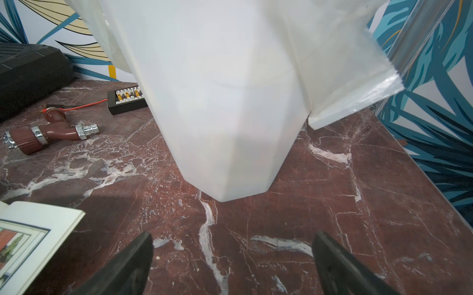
The forward distance from the fingertips along the gripper's pointing direction to the book at (37, 226) is 1.2 inches.
Lining my fingers up with the book at (37, 226) takes a sideways move of 6.4 inches to the left.
To bring the tool in line with the brown hose fitting at (61, 130), nudge it left.
